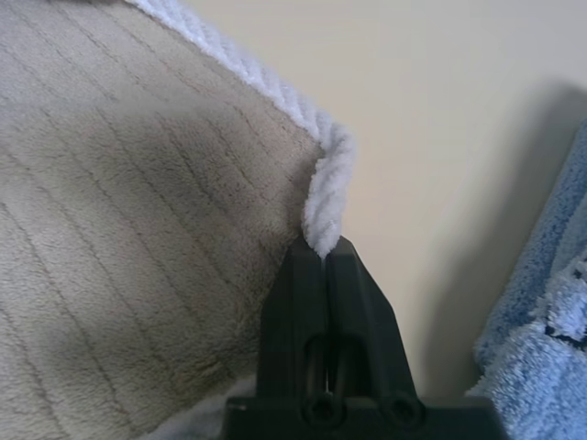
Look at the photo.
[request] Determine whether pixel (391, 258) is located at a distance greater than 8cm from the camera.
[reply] Yes
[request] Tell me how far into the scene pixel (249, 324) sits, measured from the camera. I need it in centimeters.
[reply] 10.2cm, roughly.
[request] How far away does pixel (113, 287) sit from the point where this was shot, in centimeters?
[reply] I'd say 10.0cm.
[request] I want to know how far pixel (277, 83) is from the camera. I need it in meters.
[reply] The camera is 0.129m from pixel (277, 83).
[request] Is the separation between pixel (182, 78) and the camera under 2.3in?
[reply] No
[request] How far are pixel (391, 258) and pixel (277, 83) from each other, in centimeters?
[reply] It's about 7.4cm.
